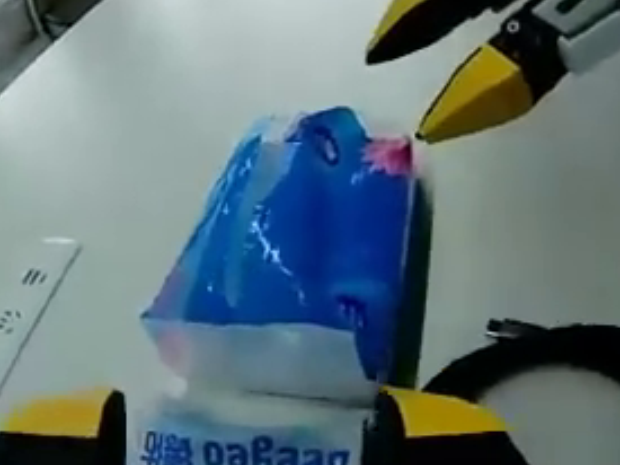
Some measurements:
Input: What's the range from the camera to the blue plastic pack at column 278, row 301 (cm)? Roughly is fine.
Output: Roughly 16 centimetres from the viewpoint.
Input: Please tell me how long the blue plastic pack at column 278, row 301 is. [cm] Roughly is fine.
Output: It comes to about 12 centimetres.
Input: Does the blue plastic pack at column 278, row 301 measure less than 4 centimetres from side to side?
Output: No.
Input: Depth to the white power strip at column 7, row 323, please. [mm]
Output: The depth is 313 millimetres.
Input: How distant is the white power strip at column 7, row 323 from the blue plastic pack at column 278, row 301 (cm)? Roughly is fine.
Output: Looks like 26 centimetres.
